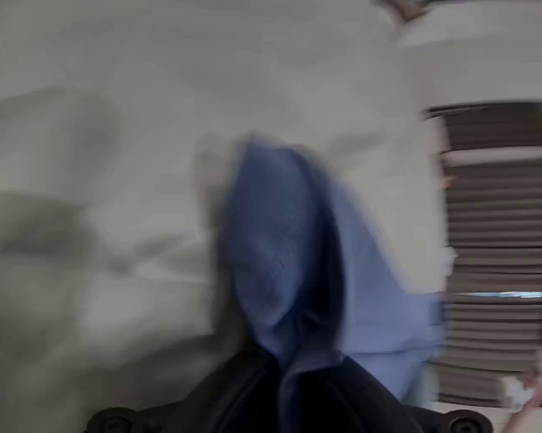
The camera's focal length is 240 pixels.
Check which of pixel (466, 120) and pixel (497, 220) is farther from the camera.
Pixel (466, 120).
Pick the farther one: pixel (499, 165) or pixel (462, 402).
Pixel (499, 165).
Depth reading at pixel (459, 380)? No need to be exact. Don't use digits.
Six feet.
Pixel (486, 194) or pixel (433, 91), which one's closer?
Pixel (433, 91).
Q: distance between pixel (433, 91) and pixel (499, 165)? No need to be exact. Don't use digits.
Six feet.
